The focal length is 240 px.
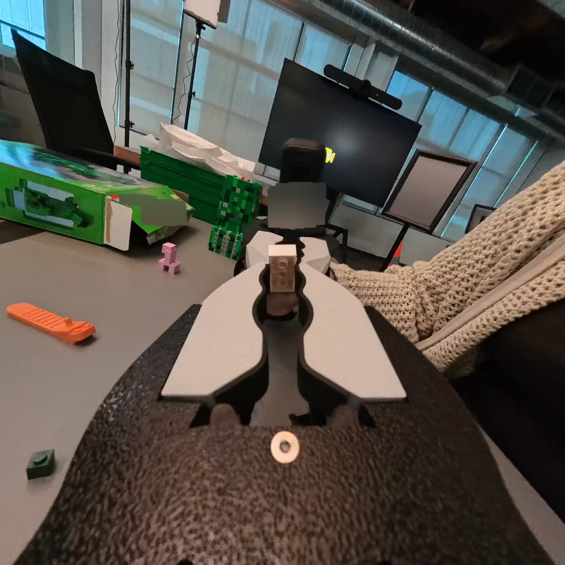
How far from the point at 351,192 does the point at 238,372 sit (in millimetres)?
3164

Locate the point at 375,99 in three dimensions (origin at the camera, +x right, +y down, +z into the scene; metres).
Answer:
(0.968, -1.896, 2.457)

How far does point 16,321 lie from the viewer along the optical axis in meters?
0.19

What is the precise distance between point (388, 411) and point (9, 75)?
14.861ft

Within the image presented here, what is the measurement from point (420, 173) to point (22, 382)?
1326 mm

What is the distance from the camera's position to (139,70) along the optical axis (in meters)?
3.33

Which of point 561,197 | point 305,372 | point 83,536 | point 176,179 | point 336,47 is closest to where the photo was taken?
point 83,536

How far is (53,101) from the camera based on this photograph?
97.3 cm

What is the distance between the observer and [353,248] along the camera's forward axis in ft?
14.62

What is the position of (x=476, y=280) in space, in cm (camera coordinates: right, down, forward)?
(25.5, -0.3, 31.1)

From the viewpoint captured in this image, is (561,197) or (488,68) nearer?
(561,197)

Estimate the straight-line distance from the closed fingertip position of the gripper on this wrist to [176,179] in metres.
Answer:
0.60

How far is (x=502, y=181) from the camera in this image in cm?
439.3

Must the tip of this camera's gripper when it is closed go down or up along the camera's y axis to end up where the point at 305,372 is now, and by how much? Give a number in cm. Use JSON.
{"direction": "down", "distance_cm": 3.6}

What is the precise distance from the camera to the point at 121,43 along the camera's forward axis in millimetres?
3135

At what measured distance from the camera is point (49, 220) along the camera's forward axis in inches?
12.91

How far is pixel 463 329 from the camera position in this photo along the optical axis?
29.7 centimetres

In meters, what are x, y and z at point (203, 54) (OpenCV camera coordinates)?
(-1.108, -3.191, 3.324)

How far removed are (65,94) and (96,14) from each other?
3379 millimetres

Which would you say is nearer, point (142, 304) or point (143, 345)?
point (143, 345)

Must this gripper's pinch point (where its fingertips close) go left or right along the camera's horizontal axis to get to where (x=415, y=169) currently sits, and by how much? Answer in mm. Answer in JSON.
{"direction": "right", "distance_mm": 605}

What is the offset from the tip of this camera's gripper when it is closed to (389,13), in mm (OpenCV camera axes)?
(1214, -3041, 2546)

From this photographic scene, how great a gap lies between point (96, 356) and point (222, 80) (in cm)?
451.6

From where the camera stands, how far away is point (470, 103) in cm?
377.7

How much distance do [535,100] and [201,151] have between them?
4824 millimetres

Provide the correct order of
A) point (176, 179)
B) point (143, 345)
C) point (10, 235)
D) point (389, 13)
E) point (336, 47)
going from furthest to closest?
point (336, 47), point (389, 13), point (176, 179), point (10, 235), point (143, 345)

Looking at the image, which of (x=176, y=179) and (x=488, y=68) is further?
(x=488, y=68)
